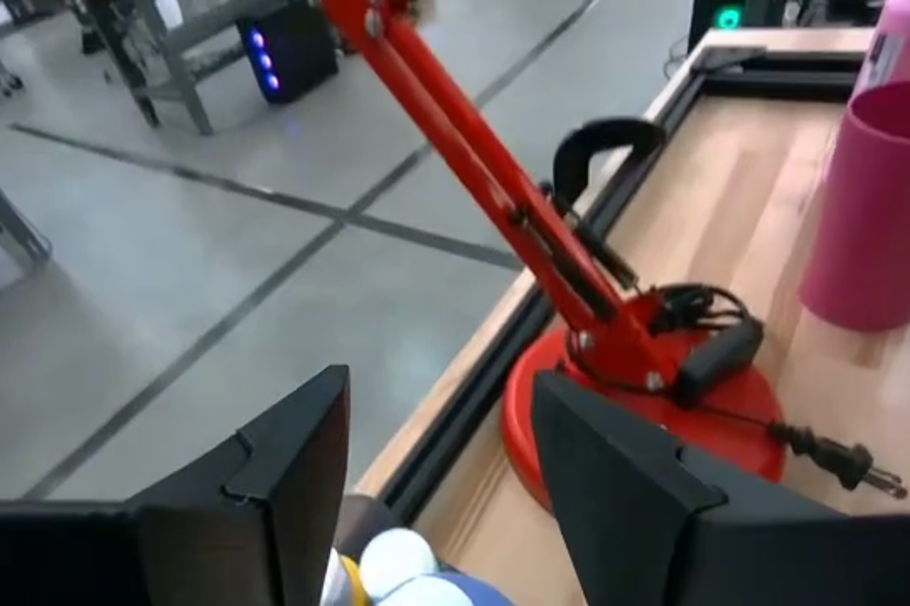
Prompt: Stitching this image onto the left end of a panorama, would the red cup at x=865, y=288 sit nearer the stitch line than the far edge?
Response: Yes

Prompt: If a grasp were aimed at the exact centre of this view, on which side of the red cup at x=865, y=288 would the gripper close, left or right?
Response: Left

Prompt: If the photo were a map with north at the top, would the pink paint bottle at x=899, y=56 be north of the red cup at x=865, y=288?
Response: Yes

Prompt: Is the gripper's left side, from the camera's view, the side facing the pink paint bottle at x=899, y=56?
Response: No

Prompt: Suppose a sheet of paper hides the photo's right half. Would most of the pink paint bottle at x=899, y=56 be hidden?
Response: Yes

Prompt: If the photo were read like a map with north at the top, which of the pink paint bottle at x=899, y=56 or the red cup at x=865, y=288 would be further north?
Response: The pink paint bottle

